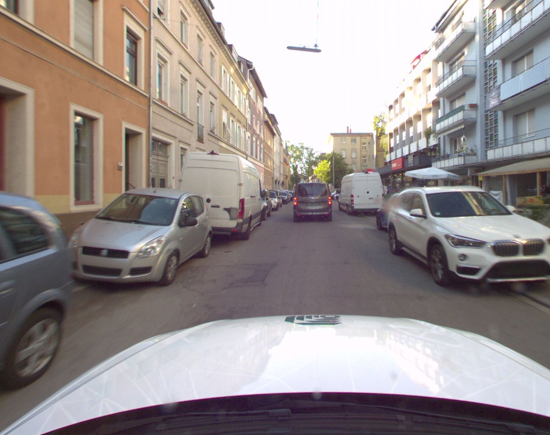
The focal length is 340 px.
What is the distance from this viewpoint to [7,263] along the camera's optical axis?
2756 millimetres

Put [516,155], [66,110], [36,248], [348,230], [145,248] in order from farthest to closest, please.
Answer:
[516,155], [348,230], [66,110], [145,248], [36,248]

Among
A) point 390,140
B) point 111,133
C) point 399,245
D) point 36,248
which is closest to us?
point 36,248

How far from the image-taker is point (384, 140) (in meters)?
72.4

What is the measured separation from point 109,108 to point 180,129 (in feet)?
18.8

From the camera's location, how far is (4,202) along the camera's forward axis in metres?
2.91

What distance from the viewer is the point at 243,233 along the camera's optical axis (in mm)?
10929

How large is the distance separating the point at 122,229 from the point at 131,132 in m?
7.79

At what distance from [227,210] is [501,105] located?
15.2m

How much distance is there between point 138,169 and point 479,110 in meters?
19.3

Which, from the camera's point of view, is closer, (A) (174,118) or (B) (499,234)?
(B) (499,234)

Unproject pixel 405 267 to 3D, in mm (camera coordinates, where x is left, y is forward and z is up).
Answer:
(-2662, 6716, -981)

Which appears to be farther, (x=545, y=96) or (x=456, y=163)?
(x=456, y=163)

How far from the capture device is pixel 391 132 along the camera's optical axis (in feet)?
206

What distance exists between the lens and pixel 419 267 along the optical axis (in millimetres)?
6553

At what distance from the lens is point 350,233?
1156cm

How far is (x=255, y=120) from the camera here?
3828cm

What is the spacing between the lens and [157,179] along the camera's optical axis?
1469cm

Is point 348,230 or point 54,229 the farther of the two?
point 348,230

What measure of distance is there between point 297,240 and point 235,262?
3.13 meters

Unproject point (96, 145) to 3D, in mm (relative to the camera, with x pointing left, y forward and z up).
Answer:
(5154, 10307, 2116)

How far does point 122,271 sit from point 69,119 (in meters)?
5.62

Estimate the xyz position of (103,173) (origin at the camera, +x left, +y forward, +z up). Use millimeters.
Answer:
(5078, 10643, 1341)
